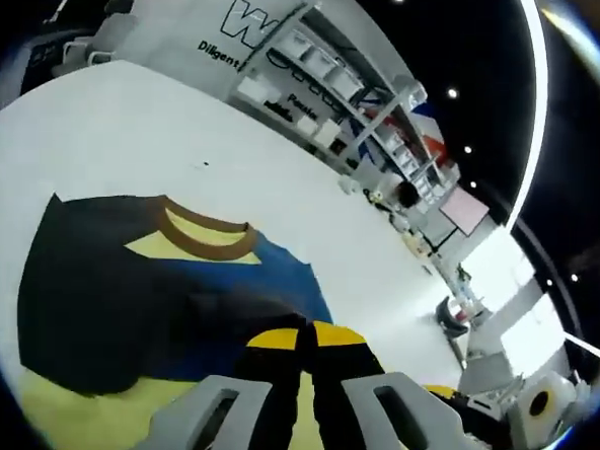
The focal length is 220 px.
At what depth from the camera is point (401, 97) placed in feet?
6.847

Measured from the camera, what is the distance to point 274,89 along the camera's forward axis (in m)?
1.926

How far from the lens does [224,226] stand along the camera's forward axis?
0.851ft

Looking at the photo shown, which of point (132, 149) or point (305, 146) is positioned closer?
point (132, 149)

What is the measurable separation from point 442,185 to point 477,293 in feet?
9.204

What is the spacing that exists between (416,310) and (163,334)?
614mm

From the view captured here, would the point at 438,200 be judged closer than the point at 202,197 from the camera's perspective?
No

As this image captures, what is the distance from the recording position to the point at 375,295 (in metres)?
0.416

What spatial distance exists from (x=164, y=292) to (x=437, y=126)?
4.930 metres

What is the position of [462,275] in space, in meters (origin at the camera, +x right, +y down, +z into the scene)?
(2.808, 0.855, 2.859)

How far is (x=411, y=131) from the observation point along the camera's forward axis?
271.0 centimetres

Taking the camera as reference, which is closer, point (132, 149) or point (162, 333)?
point (162, 333)

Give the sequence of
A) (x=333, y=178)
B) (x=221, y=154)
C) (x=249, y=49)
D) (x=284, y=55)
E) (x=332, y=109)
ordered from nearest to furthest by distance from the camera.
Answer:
(x=221, y=154)
(x=333, y=178)
(x=284, y=55)
(x=249, y=49)
(x=332, y=109)

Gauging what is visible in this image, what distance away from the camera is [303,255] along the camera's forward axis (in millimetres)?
343

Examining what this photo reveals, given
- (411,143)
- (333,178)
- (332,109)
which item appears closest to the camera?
(333,178)

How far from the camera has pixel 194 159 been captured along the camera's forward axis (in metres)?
0.324

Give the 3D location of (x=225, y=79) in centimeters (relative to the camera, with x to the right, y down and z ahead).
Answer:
(-34.3, -66.8, 77.9)

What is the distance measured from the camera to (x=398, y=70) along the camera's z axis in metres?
2.387

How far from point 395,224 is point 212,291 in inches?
51.32

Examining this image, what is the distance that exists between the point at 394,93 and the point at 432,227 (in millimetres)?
3289

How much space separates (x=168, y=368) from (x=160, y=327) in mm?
33

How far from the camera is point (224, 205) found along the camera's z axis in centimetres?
29.9

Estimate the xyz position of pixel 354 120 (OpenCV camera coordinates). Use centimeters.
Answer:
(78.7, -153.7, 281.4)
